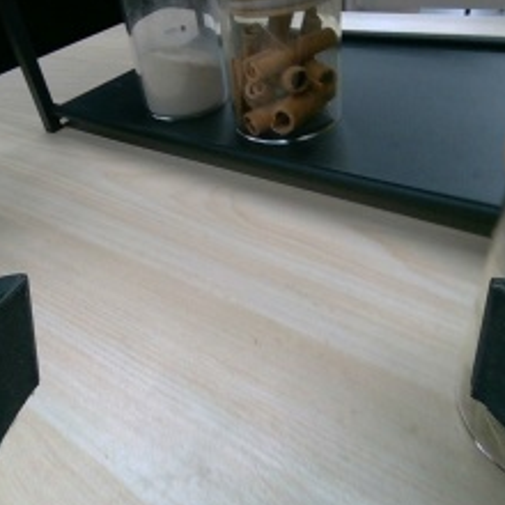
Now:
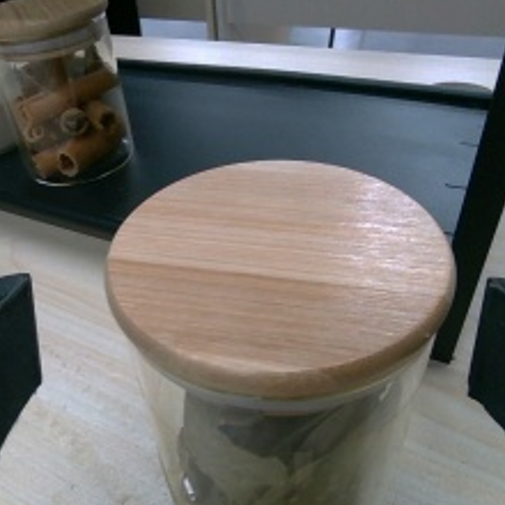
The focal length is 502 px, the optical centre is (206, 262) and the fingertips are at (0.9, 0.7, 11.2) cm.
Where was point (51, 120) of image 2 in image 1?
[275, 77]
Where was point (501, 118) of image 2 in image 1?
out of view
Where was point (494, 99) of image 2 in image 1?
out of view
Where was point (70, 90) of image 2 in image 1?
[296, 47]
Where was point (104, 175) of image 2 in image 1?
[310, 136]
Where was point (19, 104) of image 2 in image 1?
[246, 60]
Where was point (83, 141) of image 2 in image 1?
[300, 99]
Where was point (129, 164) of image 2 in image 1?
[339, 124]
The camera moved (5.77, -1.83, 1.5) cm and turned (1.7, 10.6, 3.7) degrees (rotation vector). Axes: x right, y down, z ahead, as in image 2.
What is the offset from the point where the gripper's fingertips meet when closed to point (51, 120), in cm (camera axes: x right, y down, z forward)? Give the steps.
Match in image 1: (275, 77)
Lens distortion: small
With the camera's turn undone = (275, 77) rotated by (-1.7, -10.6, -3.7) degrees = (170, 94)
Shift in x = 170 − 51 = 119 px
Pixels from centre = 170 − 206 = -36 px
Depth = (focal length × move right − pixels from centre × move ahead) ÷ shift = (502 × 5.77 − (-36) × 1.5) ÷ 119 = (2896.54 − (-54)) ÷ 119 = 2950.54 ÷ 119 = 24.8 cm
Right of the camera = (x − centre x) × depth ÷ focal length = (51 − 206) × 24.8 ÷ 502 = -7.7 cm
Down from the camera = (y − centre y) × depth ÷ focal length = (120 − 262) × 24.8 ÷ 502 = -7.0 cm
Offset = (right, down, depth) − fingertips = (-7.7, -7.0, 24.8) − (0.9, 0.7, 11.2) = (-8.6, -7.7, 13.6) cm
Would the fingertips close on that exact spot? no
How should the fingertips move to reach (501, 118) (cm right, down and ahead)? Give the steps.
Match in image 1: out of view, so can't triangulate
Estimated depth ≈ 12.5 cm
Right of the camera = (x − centre x) × depth ÷ focal length = (501 − 206) × 12.5 ÷ 502 = 7.3 cm
Down from the camera = (y − centre y) × depth ÷ focal length = (118 − 262) × 12.5 ÷ 502 = -3.6 cm
Offset = (right, down, depth) − fingertips = (7.3, -3.6, 12.5) − (0.9, 0.7, 11.2) = (6.4, -4.3, 1.3) cm
Would the fingertips close on that exact spot? no
